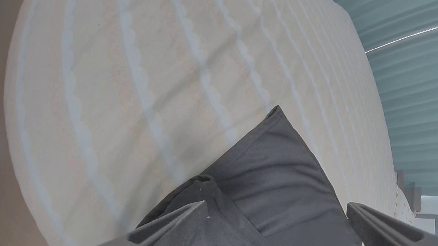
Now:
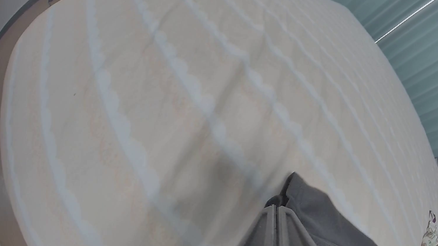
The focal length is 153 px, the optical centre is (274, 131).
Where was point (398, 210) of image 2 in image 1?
[344, 195]
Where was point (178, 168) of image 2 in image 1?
[169, 95]
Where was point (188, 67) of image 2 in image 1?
[193, 26]
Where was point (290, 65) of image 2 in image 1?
[274, 46]
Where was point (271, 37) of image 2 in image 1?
[265, 20]
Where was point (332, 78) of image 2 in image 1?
[308, 67]
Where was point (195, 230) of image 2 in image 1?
[170, 144]
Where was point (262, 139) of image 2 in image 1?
[236, 93]
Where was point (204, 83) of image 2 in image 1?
[202, 41]
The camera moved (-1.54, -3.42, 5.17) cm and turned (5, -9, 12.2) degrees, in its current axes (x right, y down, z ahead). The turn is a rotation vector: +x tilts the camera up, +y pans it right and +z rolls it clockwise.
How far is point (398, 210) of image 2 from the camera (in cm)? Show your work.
In image 1: (344, 195)
Lens distortion: too large to triangulate
Depth by eye ≈ 28.3 cm
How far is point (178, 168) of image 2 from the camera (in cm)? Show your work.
In image 1: (169, 95)
Lens distortion: too large to triangulate
Depth by eye ≈ 11.4 cm
